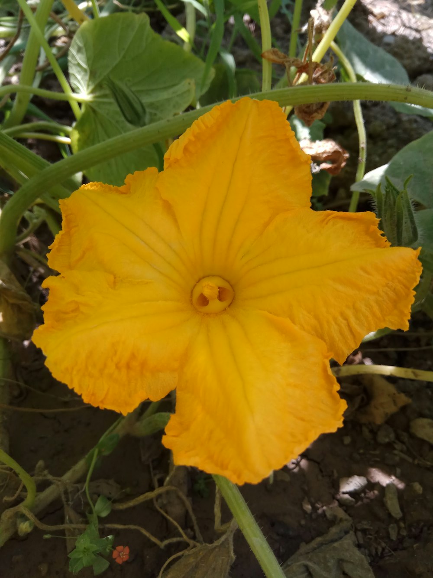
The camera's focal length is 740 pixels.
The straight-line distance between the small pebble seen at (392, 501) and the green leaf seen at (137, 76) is 10.9 inches.
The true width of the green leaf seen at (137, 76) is 4.0 inches.
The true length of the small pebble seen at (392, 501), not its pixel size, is 0.7 inches.
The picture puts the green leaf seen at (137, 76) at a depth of 17.2 inches.
